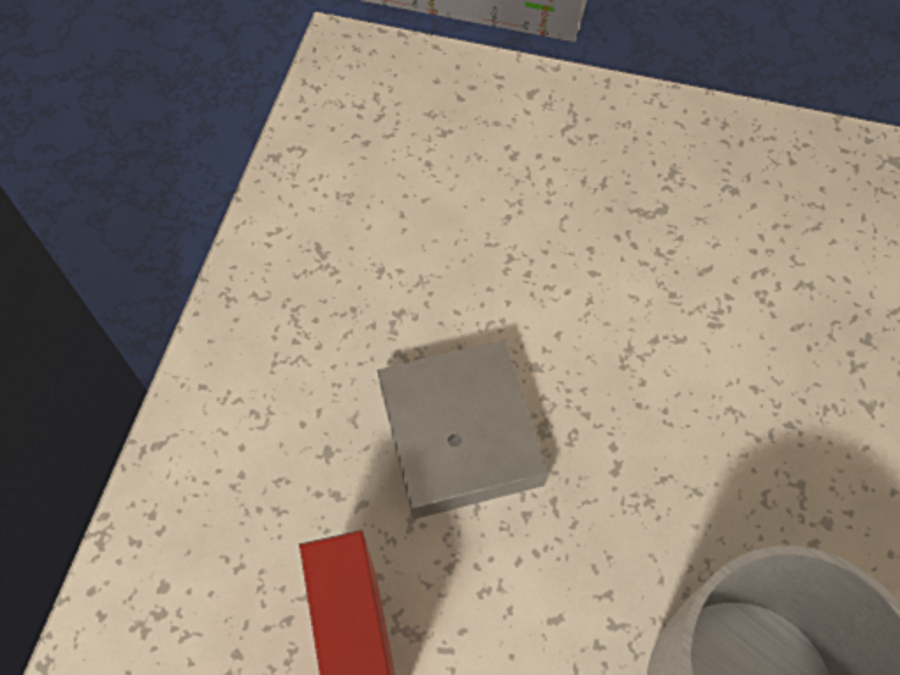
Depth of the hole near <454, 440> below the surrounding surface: 0.2 in
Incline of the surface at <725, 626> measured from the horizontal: 0°
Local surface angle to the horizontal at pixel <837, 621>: 88°
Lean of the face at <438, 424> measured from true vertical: 90°
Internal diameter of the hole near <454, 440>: 0.2 in
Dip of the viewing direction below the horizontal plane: 63°
